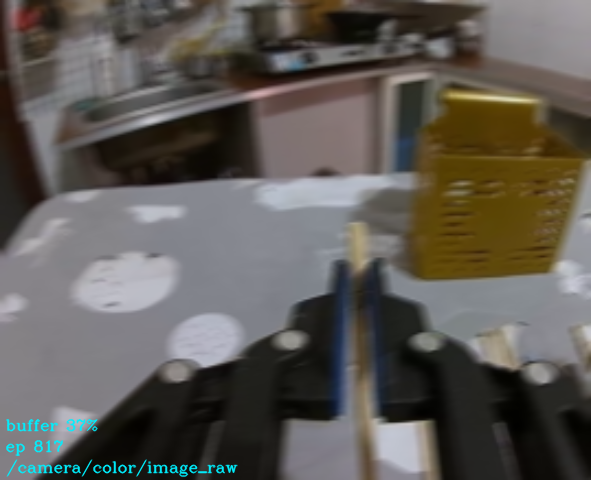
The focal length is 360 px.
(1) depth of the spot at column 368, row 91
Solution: About 135.6 centimeters.
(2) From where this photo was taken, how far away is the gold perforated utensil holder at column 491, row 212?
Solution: About 28.5 centimeters.
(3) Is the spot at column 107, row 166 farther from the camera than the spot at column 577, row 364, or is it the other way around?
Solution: The spot at column 107, row 166.
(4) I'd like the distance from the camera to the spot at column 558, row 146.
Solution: About 28.6 centimeters.
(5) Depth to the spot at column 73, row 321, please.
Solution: About 30.4 centimeters.
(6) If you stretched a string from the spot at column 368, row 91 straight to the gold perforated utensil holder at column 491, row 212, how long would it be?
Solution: About 122.3 centimeters.
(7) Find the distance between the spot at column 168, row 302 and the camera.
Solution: About 33.3 centimeters.
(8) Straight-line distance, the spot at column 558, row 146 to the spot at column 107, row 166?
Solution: About 112.5 centimeters.
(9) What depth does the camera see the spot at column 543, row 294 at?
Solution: About 29.0 centimeters.
